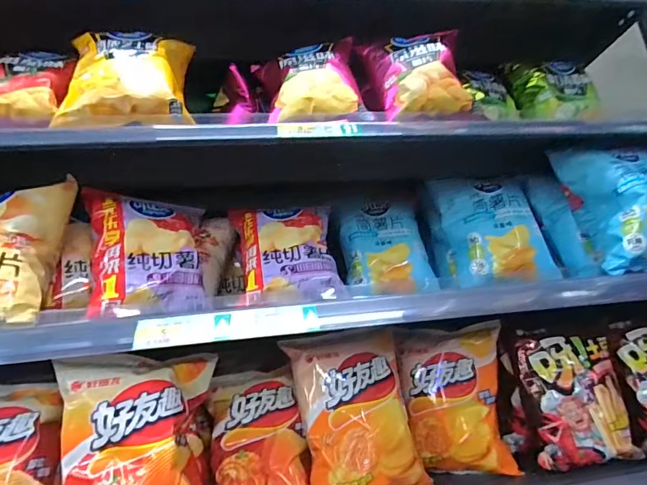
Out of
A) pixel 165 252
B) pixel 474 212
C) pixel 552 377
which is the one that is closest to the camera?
pixel 165 252

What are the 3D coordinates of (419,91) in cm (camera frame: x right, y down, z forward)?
(13.1, -20.6, 58.4)

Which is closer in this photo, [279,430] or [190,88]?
[279,430]

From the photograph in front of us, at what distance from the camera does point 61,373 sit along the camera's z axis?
46.3 centimetres

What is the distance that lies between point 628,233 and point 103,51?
0.733 metres

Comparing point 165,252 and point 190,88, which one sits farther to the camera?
point 190,88

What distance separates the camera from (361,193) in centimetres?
84.2

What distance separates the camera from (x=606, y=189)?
0.620 metres

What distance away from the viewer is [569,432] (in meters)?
0.588

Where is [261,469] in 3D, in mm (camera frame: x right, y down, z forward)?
(-76, 280, 530)

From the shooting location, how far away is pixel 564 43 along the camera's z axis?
2.427 ft

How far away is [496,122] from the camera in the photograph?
718 mm

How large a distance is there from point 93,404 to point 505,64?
0.824 m

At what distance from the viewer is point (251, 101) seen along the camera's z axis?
68.6 centimetres

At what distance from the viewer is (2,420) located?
0.458m

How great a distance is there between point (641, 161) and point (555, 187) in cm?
11.9

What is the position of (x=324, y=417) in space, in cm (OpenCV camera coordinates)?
(0.2, 22.1, 54.1)

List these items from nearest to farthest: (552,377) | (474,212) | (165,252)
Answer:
(165,252), (552,377), (474,212)

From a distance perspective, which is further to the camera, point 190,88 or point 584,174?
point 190,88

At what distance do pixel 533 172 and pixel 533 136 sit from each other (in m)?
0.061

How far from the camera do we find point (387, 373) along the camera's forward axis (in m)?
0.578

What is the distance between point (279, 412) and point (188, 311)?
0.182 m

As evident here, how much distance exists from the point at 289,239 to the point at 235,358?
355 mm
